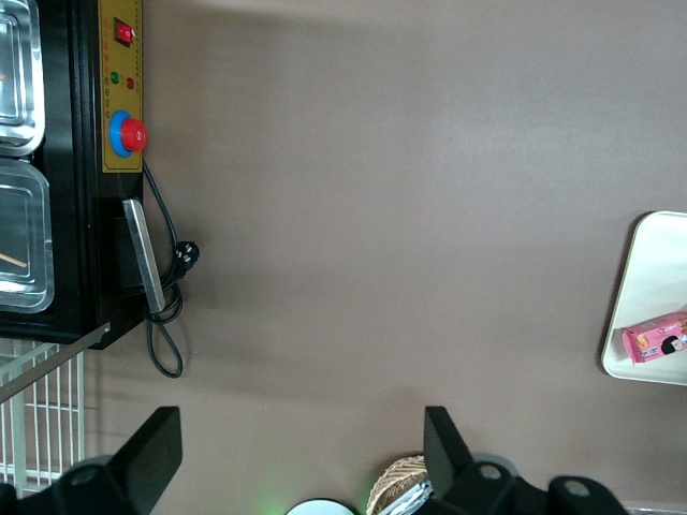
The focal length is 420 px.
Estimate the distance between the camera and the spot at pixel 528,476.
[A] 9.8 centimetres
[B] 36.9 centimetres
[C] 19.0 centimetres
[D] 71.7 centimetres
D
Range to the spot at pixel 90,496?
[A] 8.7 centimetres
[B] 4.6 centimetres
A
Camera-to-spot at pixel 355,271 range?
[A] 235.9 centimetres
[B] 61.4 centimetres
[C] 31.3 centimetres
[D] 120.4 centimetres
B
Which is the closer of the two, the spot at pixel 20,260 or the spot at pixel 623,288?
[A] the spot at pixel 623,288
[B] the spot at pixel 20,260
B
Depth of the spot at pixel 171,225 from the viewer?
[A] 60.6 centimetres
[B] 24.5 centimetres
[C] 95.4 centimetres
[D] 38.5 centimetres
A
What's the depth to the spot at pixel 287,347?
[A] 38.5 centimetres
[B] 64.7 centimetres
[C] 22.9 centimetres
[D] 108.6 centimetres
B
